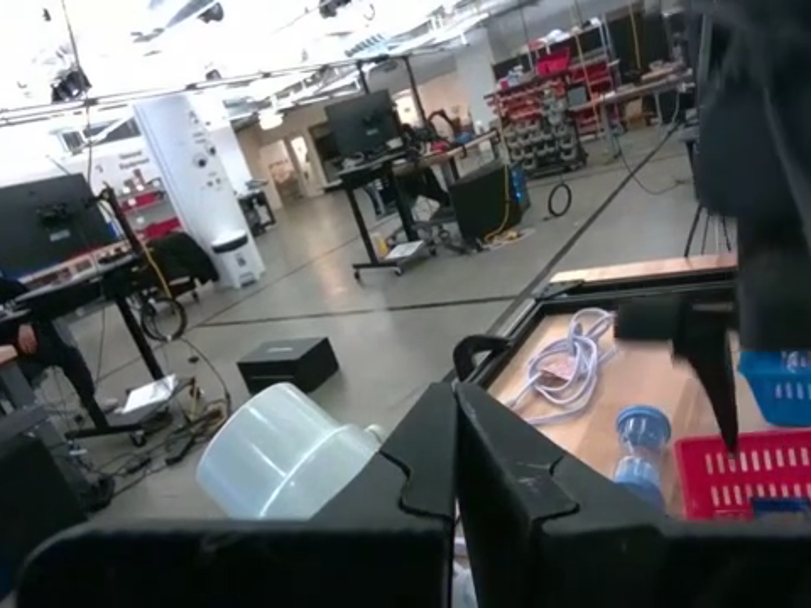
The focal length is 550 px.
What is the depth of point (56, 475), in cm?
230.6
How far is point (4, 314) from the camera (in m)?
2.598
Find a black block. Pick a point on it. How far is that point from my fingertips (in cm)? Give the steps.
Where the fingertips would meet: pixel (457, 404), depth ≈ 11.0 cm
Black block: pixel (294, 362), depth ≈ 305.3 cm
Forward = object depth - fingertip depth = 305.3 - 11.0 = 294.3 cm
Right of the fingertips ≈ -63.5 cm
Down from the fingertips ≈ 27.7 cm
Total distance = sqrt(forward^2 + right^2 + down^2) = sqrt(294.3^2 + (-63.5)^2 + 27.7^2) = 302.3 cm
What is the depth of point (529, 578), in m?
0.064
